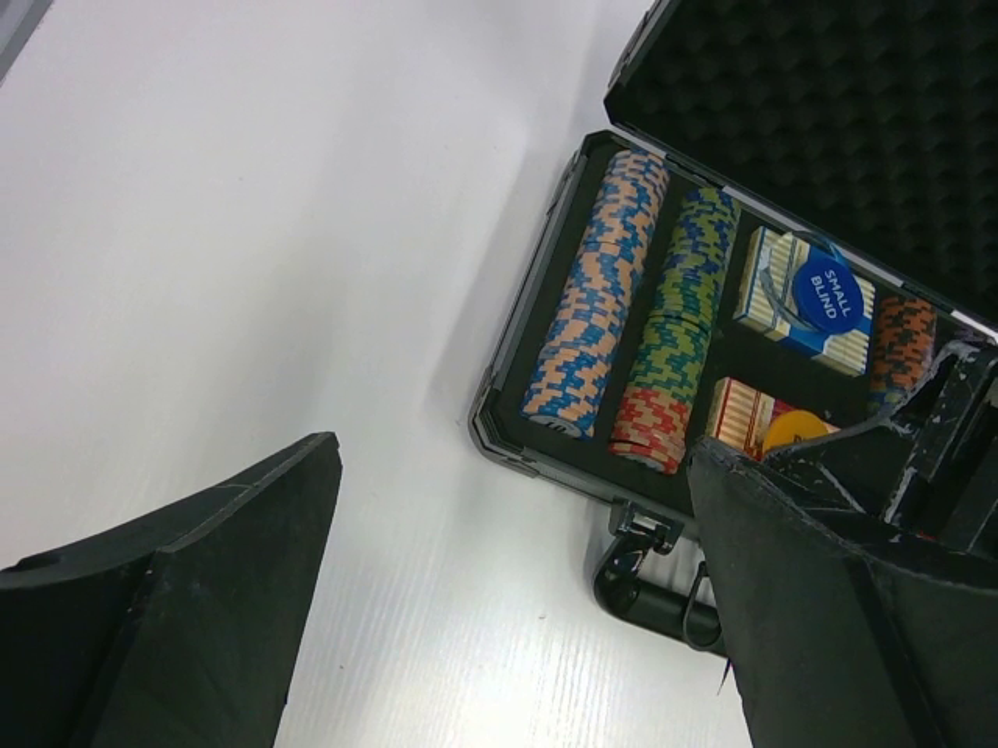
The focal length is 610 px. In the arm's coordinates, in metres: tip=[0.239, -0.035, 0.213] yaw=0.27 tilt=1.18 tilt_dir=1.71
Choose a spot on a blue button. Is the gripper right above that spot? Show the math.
Blue button: pixel (827, 289)
Going straight down, the gripper lands at: (404, 509)
Error right in the picture ≈ 0.234 m
Error up in the picture ≈ 0.129 m
Picture right, in the arm's axes = (cos(yaw), sin(yaw)) = (cos(0.27), sin(0.27)) = (0.964, 0.267)
Picture up, in the arm's axes = (-sin(yaw), cos(yaw)) = (-0.267, 0.964)
Move = error right × picture right + error up × picture up = 0.234 × (0.964, 0.267) + 0.129 × (-0.267, 0.964) = (0.191, 0.187) m
New position = tip + move = (0.239, -0.035) + (0.191, 0.187) = (0.430, 0.152) m
Distance to move = √(0.191² + 0.187²) = 0.267 m
Lined up (within 0.02 m)? 0.267 ≥ 0.02, so no
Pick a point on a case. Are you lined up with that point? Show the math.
Case: pixel (844, 117)
Going straight down, the gripper lands at: (404, 509)
Error right in the picture ≈ 0.219 m
Error up in the picture ≈ 0.213 m
Picture right, in the arm's axes = (cos(yaw), sin(yaw)) = (cos(0.27), sin(0.27)) = (0.964, 0.267)
Picture up, in the arm's axes = (-sin(yaw), cos(yaw)) = (-0.267, 0.964)
Move = error right × picture right + error up × picture up = 0.219 × (0.964, 0.267) + 0.213 × (-0.267, 0.964) = (0.154, 0.264) m
New position = tip + move = (0.239, -0.035) + (0.154, 0.264) = (0.393, 0.229) m
Distance to move = √(0.154² + 0.264²) = 0.306 m
Lined up (within 0.02 m)? 0.306 ≥ 0.02, so no
